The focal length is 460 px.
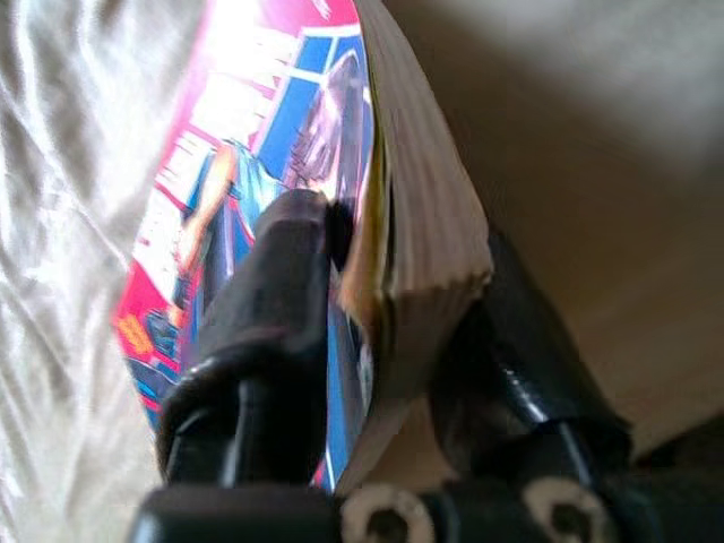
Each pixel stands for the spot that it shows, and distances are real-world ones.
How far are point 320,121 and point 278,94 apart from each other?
0.080 ft

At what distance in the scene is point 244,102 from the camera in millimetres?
146

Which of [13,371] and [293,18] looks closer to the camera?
[293,18]

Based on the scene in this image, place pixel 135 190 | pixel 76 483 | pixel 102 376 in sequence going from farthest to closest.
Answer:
1. pixel 76 483
2. pixel 102 376
3. pixel 135 190

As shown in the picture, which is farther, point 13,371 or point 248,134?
point 13,371

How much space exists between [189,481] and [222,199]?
112 millimetres

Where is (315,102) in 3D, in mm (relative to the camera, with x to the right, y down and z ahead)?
(-12, -45, 121)

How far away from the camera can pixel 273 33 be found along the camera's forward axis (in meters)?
0.13

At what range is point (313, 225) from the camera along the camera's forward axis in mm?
75

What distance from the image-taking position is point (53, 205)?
0.803 feet

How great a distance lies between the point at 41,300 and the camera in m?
0.28

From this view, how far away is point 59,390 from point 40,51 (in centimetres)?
20.2

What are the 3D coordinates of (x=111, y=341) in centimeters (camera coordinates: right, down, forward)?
(-12.9, 3.7, 23.3)

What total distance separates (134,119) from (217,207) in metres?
0.06

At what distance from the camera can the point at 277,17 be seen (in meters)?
0.13

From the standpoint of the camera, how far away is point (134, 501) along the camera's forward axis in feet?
0.83

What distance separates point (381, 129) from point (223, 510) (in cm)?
5.5

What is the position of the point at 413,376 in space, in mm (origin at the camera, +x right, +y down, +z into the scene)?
(8, 16, 67)

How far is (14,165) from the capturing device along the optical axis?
10.26 inches

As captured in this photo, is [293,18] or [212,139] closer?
[293,18]

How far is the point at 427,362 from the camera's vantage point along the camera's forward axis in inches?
2.61

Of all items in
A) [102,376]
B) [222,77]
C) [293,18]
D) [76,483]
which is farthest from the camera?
[76,483]

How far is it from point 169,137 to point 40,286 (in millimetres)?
168
